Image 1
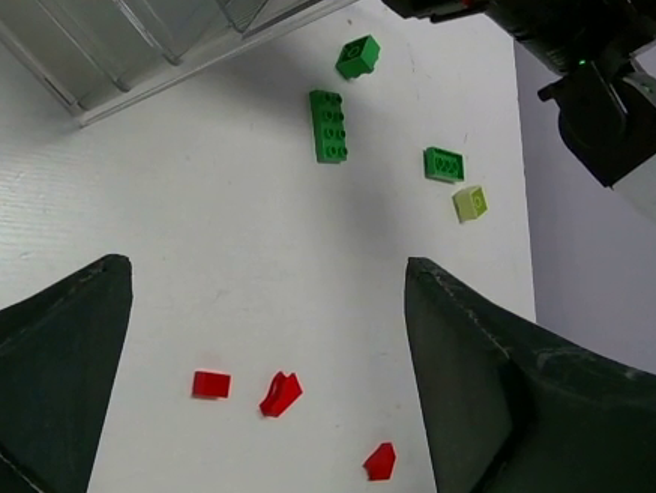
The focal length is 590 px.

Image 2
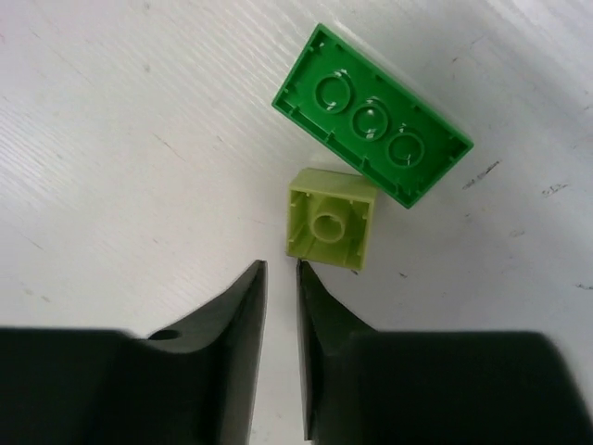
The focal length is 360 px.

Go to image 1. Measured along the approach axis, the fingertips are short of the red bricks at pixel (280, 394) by 88 mm.
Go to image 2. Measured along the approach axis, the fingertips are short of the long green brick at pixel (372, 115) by 28 mm.
